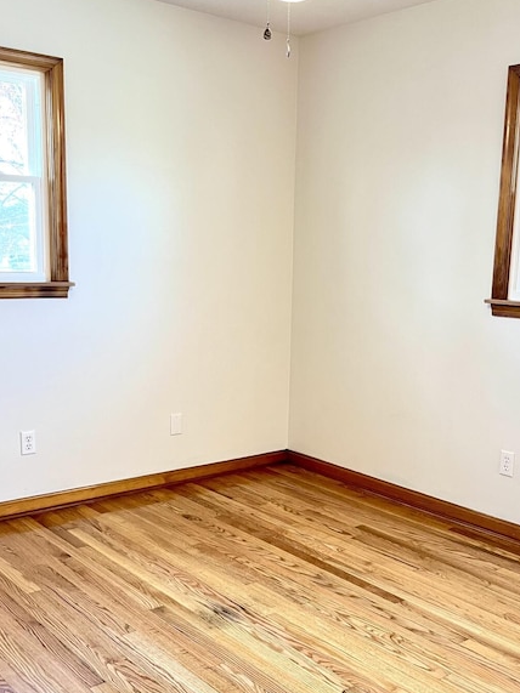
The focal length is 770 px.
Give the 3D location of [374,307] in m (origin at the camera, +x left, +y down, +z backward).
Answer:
(-0.65, -0.22, -4.33)

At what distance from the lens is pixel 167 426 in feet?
14.5

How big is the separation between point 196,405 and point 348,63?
213cm

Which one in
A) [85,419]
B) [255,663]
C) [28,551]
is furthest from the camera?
[85,419]

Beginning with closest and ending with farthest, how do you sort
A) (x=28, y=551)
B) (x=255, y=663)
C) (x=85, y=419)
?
(x=255, y=663)
(x=28, y=551)
(x=85, y=419)

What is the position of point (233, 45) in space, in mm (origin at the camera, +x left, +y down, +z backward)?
(141, -1685, -4471)

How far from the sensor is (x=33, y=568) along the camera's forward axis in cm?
328

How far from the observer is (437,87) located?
12.9 ft

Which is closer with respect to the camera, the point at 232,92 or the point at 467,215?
the point at 467,215

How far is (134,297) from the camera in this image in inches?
167

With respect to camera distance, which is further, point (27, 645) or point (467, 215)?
point (467, 215)

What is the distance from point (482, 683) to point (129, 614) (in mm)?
1306

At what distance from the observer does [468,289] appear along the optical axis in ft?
12.6

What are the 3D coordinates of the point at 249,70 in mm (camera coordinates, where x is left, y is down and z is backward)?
(54, -1579, -4564)

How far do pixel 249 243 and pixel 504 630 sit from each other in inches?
108

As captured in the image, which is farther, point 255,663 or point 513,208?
point 513,208

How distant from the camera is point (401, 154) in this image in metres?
4.13

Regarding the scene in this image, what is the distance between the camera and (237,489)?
4.43 meters

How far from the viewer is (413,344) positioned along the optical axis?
4.12 metres

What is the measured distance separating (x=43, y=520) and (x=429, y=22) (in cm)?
316

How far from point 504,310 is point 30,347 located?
2.32m

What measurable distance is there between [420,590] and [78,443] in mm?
1972

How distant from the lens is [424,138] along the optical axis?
400cm
